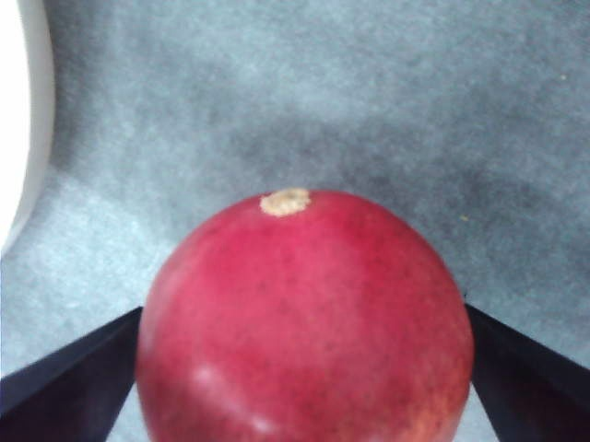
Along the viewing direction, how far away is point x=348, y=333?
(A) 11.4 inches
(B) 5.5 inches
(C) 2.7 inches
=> (C) 2.7 inches
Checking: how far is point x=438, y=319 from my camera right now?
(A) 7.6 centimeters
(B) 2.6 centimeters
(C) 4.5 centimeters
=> (A) 7.6 centimeters
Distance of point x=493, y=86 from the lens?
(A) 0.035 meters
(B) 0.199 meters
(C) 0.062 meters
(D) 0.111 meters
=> (D) 0.111 meters
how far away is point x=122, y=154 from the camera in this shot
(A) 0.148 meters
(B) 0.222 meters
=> (A) 0.148 meters
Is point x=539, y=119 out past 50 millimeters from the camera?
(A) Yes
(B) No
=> (A) Yes
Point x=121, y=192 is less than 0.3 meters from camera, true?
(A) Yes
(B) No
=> (A) Yes
